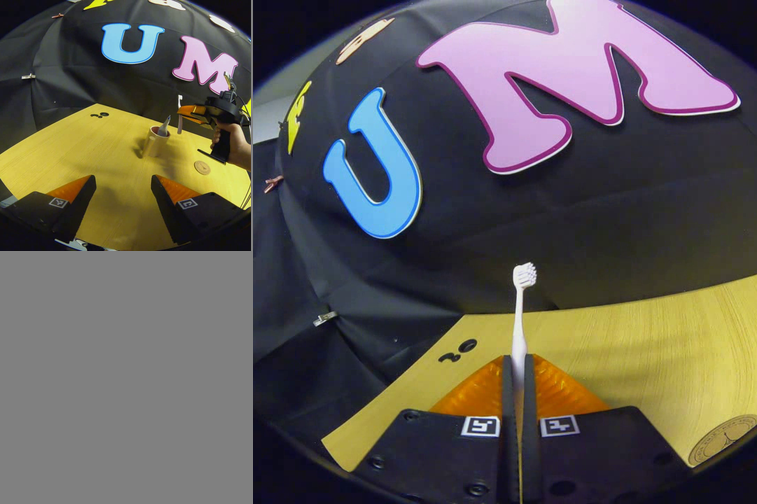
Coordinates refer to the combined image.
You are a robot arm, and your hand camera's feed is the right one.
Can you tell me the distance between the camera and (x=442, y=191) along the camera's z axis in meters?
0.346

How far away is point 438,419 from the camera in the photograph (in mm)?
60

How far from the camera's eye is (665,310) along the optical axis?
308 millimetres

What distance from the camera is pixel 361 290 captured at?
2.052 feet

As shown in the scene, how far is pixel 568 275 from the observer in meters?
0.384

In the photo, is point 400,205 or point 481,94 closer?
point 481,94

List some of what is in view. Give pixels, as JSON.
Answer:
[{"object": "coaster", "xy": [724, 437]}, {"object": "toothbrush", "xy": [519, 315]}]

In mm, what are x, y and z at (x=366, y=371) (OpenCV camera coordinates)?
(-598, 575, 704)

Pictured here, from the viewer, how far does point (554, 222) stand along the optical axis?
32.1 cm

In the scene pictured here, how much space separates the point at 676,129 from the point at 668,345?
33.2cm

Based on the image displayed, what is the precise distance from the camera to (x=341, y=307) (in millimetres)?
664

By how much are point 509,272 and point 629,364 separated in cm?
28.1

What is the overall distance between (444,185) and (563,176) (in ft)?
0.600

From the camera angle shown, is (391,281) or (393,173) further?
(391,281)

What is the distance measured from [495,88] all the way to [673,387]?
0.482 m

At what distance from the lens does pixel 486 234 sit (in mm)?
380

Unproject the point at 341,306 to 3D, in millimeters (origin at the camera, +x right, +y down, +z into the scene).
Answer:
(-608, 222, 661)

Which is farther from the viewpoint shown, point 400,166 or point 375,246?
point 375,246
